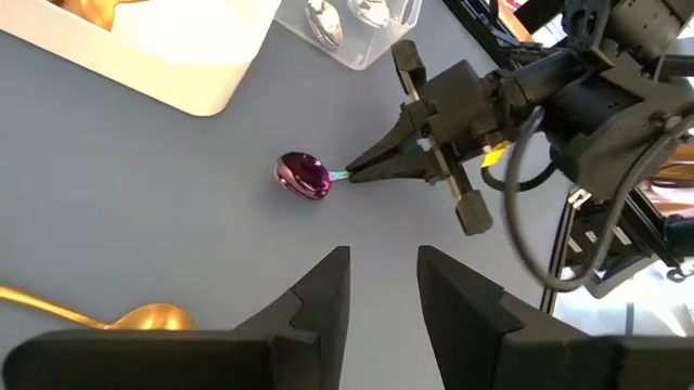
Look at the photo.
From the viewpoint of this photo, the spot at x=424, y=172 is 30.2 cm away.
The spot at x=437, y=86 lies at a distance from the spot at x=651, y=174 of about 15.5 cm.
Between the spot at x=591, y=152 and the spot at x=282, y=91, the greater distance from the camera belongs to the spot at x=282, y=91.
